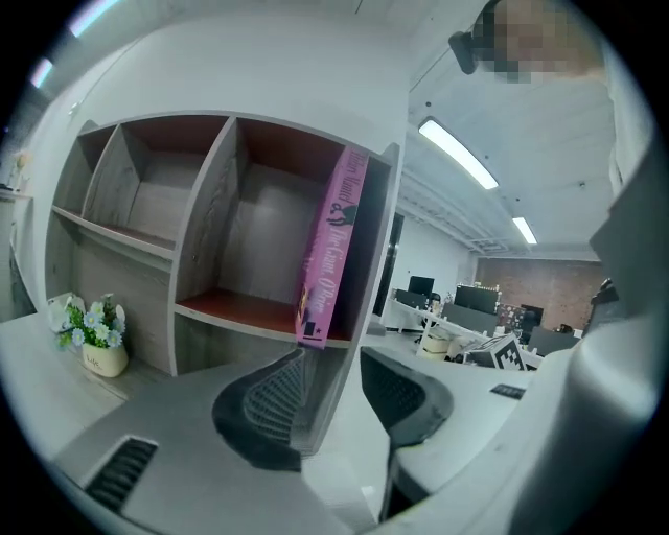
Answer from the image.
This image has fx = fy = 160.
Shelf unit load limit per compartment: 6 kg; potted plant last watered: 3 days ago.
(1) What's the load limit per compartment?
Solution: The load limit is 6 kg per compartment.
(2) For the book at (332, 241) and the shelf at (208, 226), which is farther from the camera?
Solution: The shelf
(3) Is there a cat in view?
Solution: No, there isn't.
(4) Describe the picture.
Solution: A fisheye view past dark gripper jaws shows a gray wooden shelf unit with one item standing in it, a small potted plant to the left, and an office with desks and monitors in the background.
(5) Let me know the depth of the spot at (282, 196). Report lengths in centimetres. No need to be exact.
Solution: 30 cm
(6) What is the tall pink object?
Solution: A book
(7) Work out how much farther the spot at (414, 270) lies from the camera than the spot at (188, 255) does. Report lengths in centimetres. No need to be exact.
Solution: 340 cm
